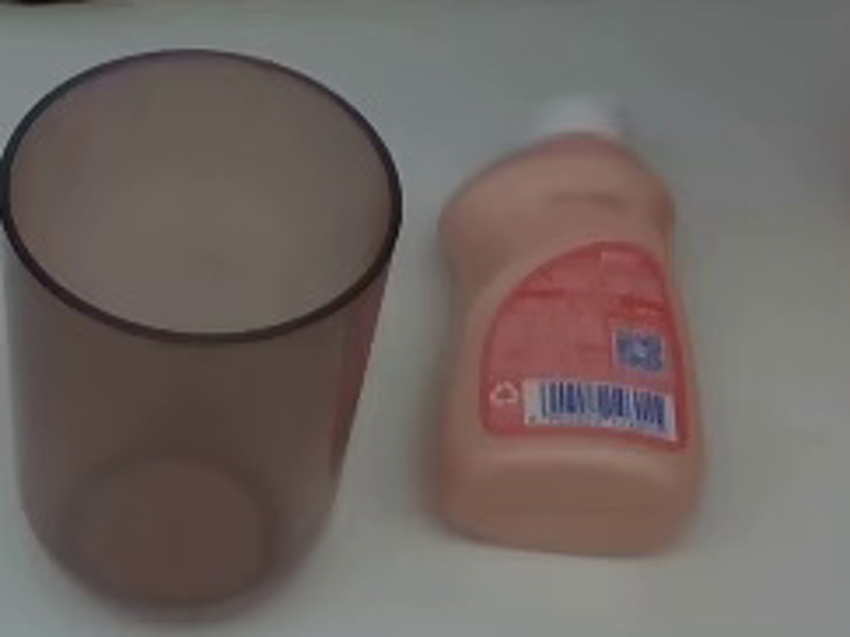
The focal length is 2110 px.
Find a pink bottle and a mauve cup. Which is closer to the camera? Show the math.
Pink bottle: pixel (568, 453), depth ≈ 41.4 cm
Mauve cup: pixel (197, 201), depth ≈ 37.6 cm
Comparison: 37.6 < 41.4
Closer: mauve cup
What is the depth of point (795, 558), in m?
0.439
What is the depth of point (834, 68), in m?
0.529
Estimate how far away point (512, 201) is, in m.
0.459
